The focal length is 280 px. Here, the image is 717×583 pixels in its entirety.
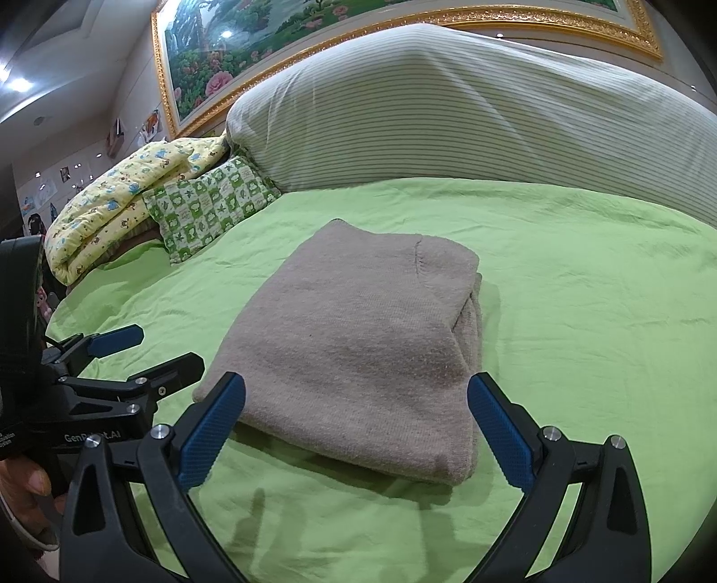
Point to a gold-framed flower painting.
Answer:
[269,50]

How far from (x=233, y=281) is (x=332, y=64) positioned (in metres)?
0.49

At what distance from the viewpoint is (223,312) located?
36.5 cm

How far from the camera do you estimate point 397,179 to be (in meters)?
0.52

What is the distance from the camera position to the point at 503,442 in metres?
0.07

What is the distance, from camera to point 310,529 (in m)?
0.13

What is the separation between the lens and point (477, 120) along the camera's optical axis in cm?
37.6

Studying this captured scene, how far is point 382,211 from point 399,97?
9.10 inches

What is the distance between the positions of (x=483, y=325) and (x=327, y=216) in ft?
1.25

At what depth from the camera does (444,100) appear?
380 mm

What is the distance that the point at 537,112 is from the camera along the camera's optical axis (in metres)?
0.31

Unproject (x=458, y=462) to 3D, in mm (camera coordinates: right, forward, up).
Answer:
(59, 133, -95)

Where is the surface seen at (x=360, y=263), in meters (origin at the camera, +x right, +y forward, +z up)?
(0.005, 0.299, 0.038)

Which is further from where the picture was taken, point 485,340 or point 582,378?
point 485,340

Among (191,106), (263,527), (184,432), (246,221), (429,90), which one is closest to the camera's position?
(184,432)

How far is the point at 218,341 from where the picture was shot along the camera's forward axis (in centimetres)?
31.6

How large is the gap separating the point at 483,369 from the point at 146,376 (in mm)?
231

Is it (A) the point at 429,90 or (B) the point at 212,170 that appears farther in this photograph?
(B) the point at 212,170
